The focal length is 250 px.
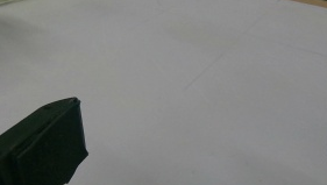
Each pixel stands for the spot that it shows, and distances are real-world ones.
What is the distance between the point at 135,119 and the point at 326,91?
0.167m

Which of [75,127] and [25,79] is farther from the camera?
[25,79]

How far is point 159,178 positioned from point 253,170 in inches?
2.30

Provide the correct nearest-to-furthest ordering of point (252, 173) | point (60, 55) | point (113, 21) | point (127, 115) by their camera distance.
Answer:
1. point (252, 173)
2. point (127, 115)
3. point (60, 55)
4. point (113, 21)

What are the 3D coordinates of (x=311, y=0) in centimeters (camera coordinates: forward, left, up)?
(42.0, -25.7, 16.0)

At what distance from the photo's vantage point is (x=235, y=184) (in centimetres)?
14.7

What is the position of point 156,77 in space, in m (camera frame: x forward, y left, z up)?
(0.235, 0.006, 0.014)

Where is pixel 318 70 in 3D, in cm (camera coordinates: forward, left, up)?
(23.6, -15.2, 2.2)

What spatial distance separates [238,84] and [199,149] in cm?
8.3

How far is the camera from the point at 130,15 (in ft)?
1.134

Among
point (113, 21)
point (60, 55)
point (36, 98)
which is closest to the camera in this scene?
point (36, 98)

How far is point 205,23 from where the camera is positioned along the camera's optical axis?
32.1 centimetres

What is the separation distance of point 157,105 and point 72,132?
0.124 m

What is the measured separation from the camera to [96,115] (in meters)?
0.198

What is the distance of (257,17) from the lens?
1.099ft

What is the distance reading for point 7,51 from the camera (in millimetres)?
280

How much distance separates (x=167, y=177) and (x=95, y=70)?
0.136 m

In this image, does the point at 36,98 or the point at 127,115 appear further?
the point at 36,98

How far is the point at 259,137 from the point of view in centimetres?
17.4

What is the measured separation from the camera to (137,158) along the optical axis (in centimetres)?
16.6

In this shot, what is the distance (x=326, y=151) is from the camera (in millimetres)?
162

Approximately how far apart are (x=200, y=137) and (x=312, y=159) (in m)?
0.075

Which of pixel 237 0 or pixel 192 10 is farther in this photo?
pixel 237 0
